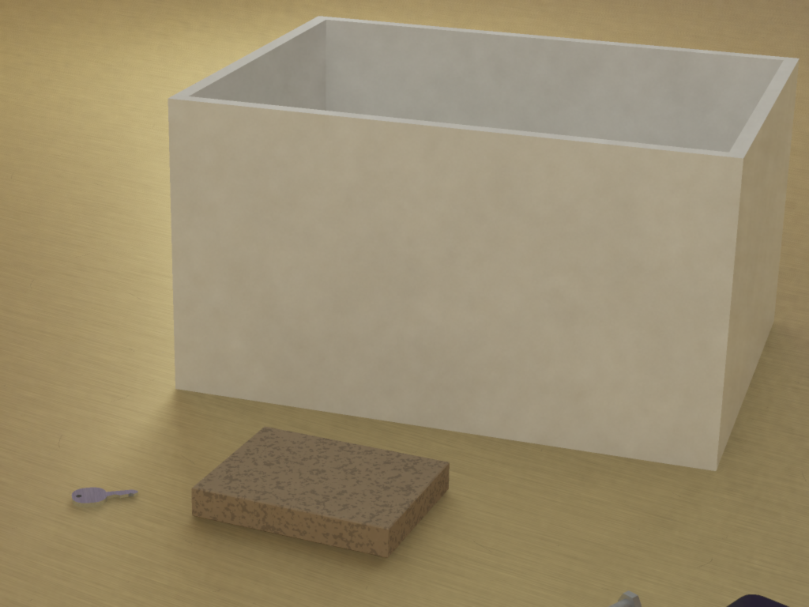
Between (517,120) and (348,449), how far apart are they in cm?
40.6

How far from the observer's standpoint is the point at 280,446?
4.030 feet

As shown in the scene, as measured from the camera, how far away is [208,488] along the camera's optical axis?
1.17 metres

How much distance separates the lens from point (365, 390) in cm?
131.8

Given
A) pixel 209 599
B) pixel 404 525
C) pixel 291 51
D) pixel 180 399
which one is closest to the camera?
pixel 209 599

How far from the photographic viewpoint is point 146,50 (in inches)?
94.24

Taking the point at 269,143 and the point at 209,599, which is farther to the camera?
the point at 269,143

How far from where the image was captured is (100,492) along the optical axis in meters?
1.20

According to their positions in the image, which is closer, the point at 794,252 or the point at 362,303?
the point at 362,303

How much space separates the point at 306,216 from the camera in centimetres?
128.7

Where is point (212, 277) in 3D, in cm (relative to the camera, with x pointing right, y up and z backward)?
(-13.8, 1.8, -132.7)

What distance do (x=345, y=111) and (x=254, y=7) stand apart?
1.14 meters

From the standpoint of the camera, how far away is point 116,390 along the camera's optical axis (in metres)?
1.36

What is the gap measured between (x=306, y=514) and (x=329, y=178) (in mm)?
252

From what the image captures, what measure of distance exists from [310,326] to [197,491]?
18.9cm

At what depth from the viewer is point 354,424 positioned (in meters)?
1.31

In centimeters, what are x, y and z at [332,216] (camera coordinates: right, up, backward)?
(-5.0, 6.0, -128.1)

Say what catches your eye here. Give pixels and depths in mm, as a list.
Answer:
- box (322, 491): 1168 mm
